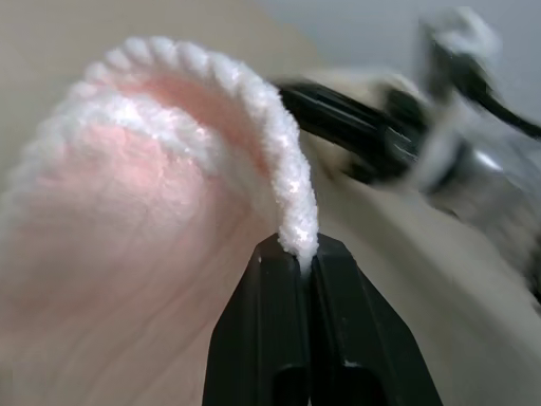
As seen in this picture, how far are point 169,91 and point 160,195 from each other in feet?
0.100

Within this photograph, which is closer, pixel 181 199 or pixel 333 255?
pixel 333 255

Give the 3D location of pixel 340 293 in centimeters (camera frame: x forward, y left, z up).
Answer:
(7.0, -1.2, -1.5)

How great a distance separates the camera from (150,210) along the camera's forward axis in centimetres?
12.4

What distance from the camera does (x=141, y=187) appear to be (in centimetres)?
12.3

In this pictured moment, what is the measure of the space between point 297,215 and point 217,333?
0.028 metres

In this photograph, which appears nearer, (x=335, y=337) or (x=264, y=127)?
(x=335, y=337)

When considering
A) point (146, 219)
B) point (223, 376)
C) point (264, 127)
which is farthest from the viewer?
point (146, 219)

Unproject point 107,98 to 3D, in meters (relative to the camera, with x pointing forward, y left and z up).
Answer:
(0.116, 0.046, 0.029)

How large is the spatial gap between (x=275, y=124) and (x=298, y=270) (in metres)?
0.032

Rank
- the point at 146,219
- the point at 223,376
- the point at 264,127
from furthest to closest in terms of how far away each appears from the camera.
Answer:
1. the point at 146,219
2. the point at 264,127
3. the point at 223,376

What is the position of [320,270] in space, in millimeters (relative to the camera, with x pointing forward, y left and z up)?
(75, -9, -12)

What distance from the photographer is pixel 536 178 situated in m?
0.268

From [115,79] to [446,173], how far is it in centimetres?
22.9

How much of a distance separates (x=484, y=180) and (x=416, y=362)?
0.796 ft

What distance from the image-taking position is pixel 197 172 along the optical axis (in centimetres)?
12.1

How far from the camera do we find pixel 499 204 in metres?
0.276

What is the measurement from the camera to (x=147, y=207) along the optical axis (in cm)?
12.4

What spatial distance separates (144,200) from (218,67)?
0.158 ft

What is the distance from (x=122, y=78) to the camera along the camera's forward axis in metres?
0.115

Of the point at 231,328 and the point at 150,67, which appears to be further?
the point at 150,67

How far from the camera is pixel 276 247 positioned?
0.080m

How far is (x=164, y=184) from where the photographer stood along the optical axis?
4.82 inches
